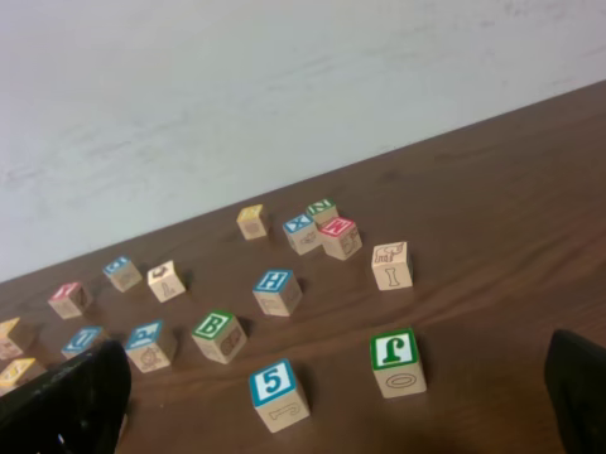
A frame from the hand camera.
<question>Camera-wise, the spot at pixel (149,231) or the spot at pixel (14,418), which is closer?</question>
<answer>spot at pixel (14,418)</answer>
<question>Estimate how far from the lens the spot at pixel (116,319) is. Answer in millimetres. Number only.</question>
<answer>476</answer>
<question>Does the spot at pixel (232,370) lie farther from the camera than the spot at pixel (187,319)?</question>
<answer>No</answer>
<question>Give me the range from the camera to the spot at pixel (312,289). Answer in millimetres. Number only.</question>
<answer>400</answer>
<question>Estimate depth: the spot at pixel (104,400). Answer in millimetres. Number only.</question>
<answer>87</answer>
